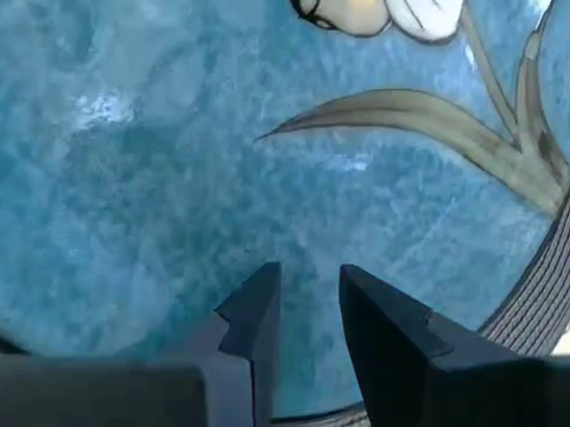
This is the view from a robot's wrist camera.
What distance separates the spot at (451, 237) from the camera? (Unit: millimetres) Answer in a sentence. I'd estimate 146 millimetres.
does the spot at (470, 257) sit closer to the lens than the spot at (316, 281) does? no
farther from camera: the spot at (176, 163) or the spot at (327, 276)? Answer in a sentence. The spot at (327, 276) lies farther out.
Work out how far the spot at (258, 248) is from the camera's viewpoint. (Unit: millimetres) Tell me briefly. 113 millimetres.
